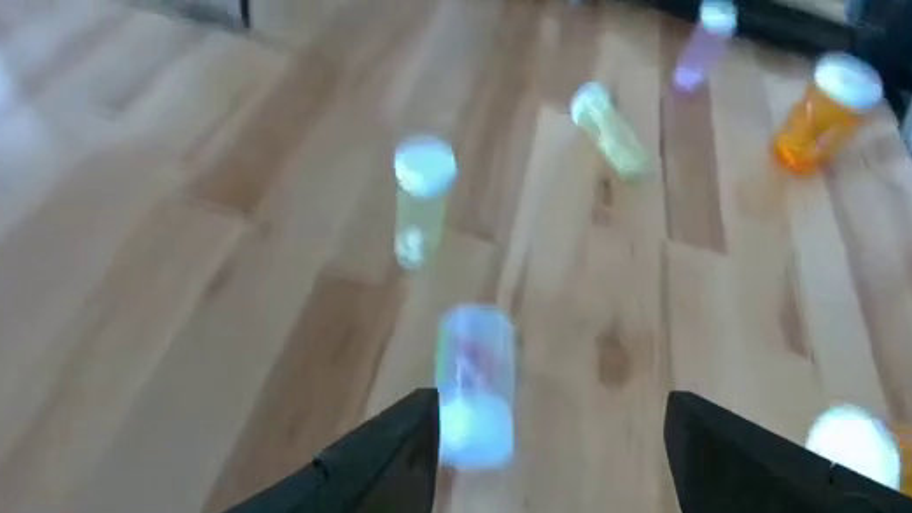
| approach-axis distance from the jaw tips to the orange bottle at pixel 844,95 | 0.312 m |
| fingertip advance needed to reach the yellow-green bottle at pixel 596,114 | 0.310 m |
| L/R of the orange bottle at pixel 844,95 w.r.t. gripper | right |
| the yellow-green bottle at pixel 596,114 left-right offset from the gripper axis | right: 0.046 m |
